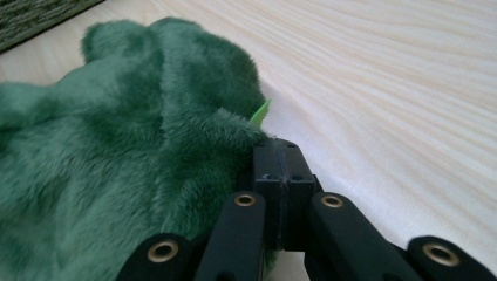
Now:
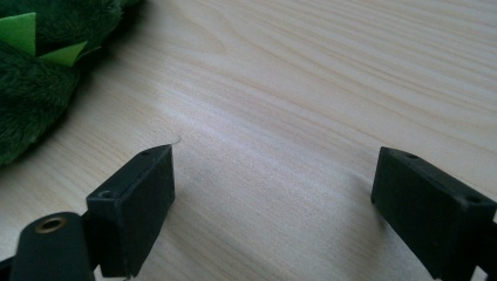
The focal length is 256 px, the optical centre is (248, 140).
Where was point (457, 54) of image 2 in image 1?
out of view
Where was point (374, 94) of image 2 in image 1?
out of view
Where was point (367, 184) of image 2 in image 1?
out of view
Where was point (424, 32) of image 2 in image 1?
out of view
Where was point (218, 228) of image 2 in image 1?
out of view
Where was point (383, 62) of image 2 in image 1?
out of view
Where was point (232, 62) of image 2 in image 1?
[358, 191]
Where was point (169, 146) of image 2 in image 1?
on the gripper
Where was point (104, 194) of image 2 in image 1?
on the gripper
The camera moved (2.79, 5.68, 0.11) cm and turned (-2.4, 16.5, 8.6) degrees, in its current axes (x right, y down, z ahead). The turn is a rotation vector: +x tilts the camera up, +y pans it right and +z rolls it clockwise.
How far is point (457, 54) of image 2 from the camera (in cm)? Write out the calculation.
Same point in image 1: out of view, so can't triangulate
Estimated depth ≈ 14.2 cm
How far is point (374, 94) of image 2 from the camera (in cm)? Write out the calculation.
Same point in image 1: out of view, so can't triangulate
Estimated depth ≈ 12.9 cm
